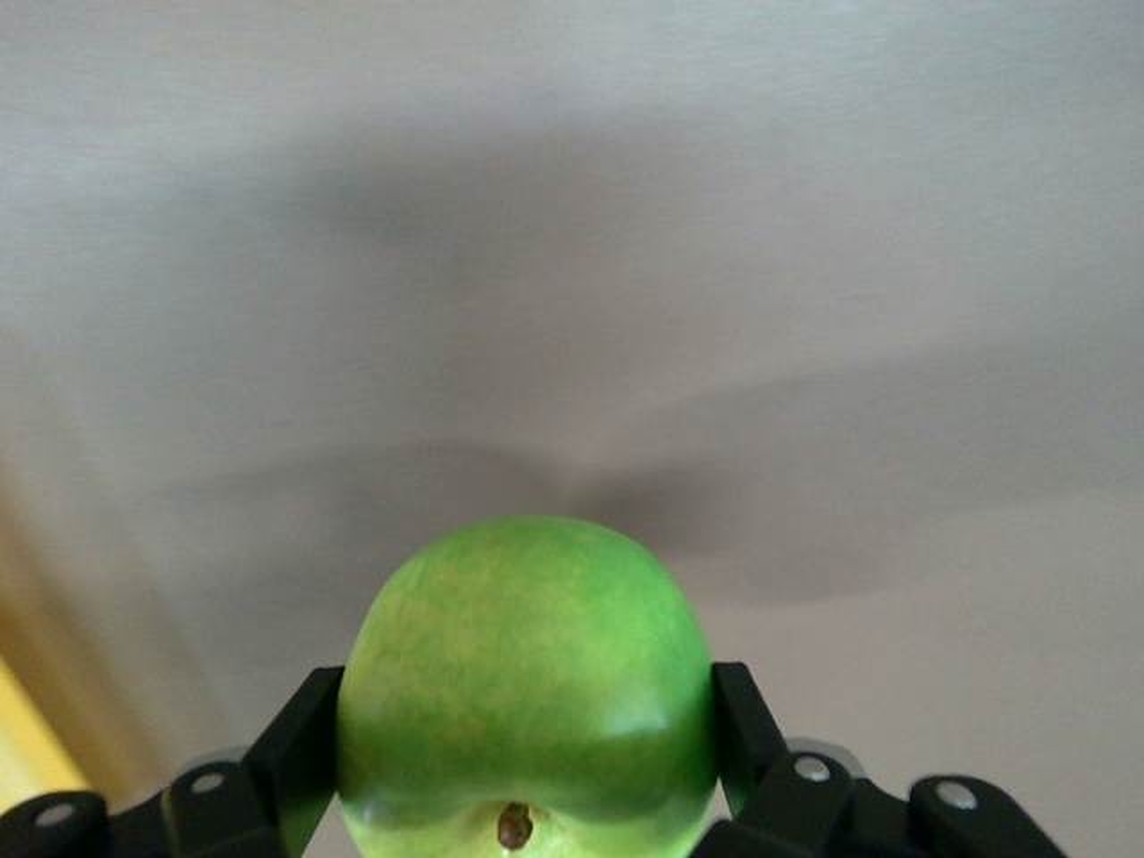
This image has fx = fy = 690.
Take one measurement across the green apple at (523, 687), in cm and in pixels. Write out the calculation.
Real span: about 7.3 cm
Edges: (342, 687), (710, 687)
Span in the image = 710 - 342 = 368 px
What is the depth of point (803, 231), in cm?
18.8
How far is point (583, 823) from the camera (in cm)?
12.4
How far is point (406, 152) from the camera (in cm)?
18.5
